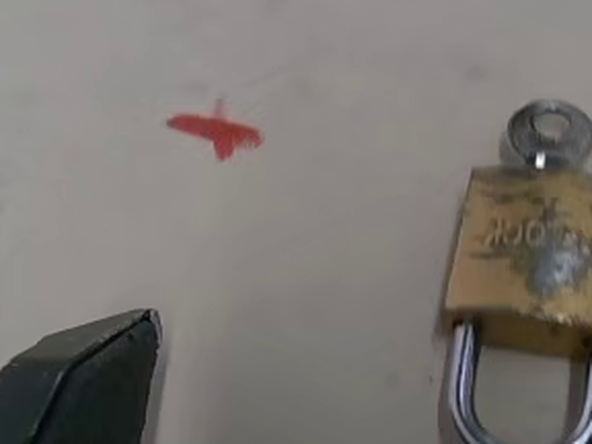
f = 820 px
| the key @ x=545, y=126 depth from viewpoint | 4.4 inches |
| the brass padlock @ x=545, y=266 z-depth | 3.8 inches |
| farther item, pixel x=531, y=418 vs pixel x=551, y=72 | pixel x=551, y=72 |
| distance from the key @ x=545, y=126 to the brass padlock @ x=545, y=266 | 1.0 inches |
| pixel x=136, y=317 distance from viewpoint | 4.0 inches |
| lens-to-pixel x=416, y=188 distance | 4.5 inches |
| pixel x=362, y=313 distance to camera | 4.2 inches |
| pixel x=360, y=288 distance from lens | 4.2 inches |
